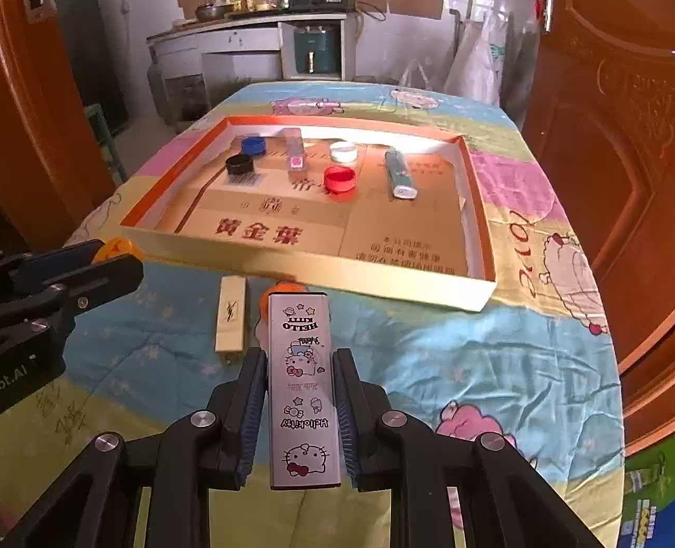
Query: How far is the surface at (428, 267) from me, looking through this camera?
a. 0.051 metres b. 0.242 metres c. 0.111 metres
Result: b. 0.242 metres
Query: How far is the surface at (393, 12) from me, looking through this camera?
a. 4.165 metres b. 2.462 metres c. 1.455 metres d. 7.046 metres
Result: c. 1.455 metres
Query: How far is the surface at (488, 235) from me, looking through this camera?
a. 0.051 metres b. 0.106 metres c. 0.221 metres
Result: c. 0.221 metres
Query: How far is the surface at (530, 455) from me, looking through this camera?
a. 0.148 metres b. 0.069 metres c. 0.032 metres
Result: a. 0.148 metres
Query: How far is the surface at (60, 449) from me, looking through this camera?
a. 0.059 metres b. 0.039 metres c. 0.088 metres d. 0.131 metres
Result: d. 0.131 metres
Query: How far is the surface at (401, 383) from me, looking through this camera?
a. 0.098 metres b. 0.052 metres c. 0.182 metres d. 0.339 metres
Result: c. 0.182 metres
